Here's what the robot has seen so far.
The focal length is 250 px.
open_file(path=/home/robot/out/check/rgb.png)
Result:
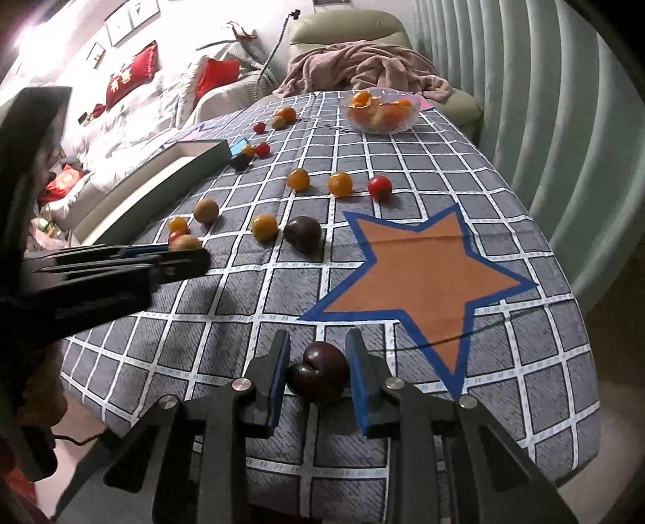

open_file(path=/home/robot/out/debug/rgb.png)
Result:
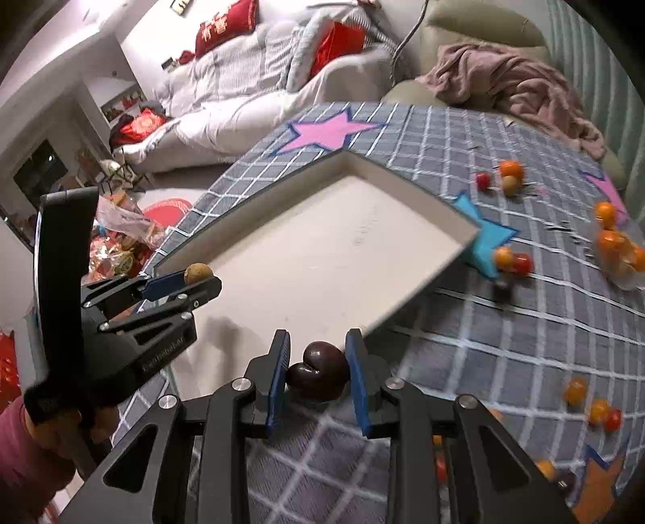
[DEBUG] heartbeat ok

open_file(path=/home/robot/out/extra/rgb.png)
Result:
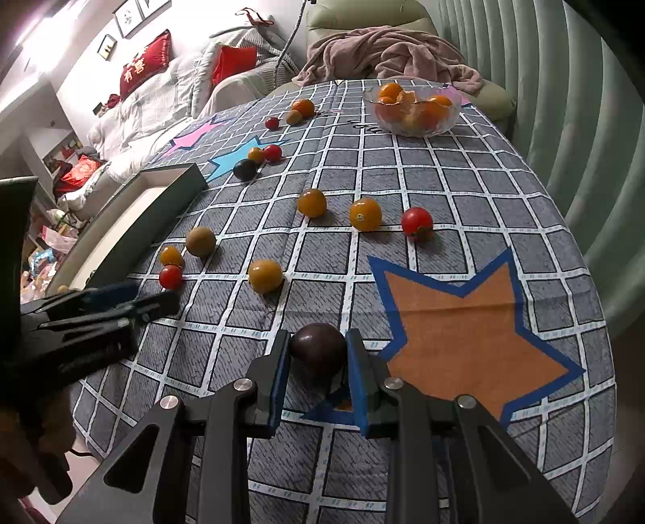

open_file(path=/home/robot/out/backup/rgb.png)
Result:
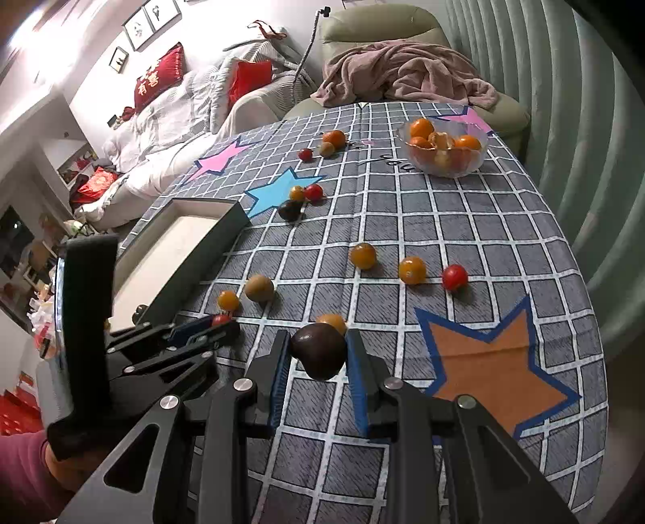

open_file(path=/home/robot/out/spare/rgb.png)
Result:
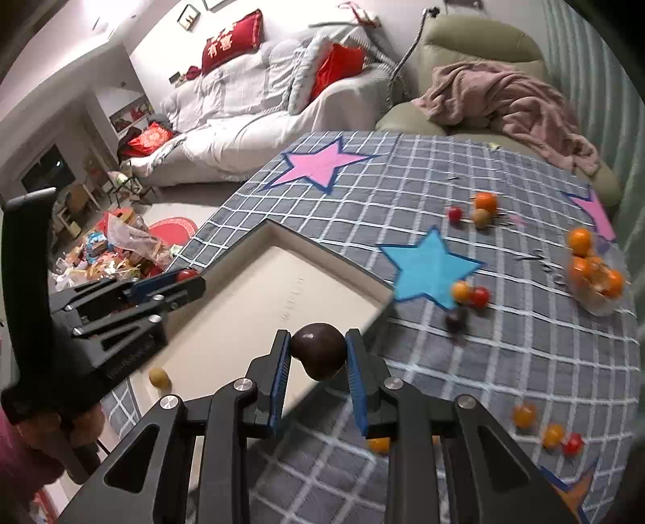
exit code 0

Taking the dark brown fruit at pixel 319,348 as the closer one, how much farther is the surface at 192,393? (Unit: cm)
12.2cm
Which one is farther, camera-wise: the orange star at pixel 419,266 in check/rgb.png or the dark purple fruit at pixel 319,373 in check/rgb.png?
the orange star
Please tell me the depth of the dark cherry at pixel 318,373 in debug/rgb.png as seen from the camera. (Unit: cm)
10.1cm
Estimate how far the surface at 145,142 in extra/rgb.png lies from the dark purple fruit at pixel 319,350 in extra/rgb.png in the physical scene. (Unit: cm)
183.8cm
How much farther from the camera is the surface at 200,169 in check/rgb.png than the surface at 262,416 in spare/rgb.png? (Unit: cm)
23.2cm
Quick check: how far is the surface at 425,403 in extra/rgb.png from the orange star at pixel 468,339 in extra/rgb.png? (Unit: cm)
6.6cm
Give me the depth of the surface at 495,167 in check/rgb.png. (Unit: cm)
66.0cm
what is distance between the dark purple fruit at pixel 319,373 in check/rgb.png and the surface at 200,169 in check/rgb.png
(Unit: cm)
32.0cm
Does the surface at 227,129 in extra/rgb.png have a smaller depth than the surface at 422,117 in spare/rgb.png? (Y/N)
Y
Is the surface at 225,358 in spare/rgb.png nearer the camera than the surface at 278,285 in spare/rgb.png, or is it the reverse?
the surface at 225,358 in spare/rgb.png
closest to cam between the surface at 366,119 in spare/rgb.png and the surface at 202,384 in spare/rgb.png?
the surface at 202,384 in spare/rgb.png
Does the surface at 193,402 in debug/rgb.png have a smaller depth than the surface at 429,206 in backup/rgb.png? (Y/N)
Y
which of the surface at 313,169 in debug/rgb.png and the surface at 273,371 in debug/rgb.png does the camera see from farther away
the surface at 313,169 in debug/rgb.png
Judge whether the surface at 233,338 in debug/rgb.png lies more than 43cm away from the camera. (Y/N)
N
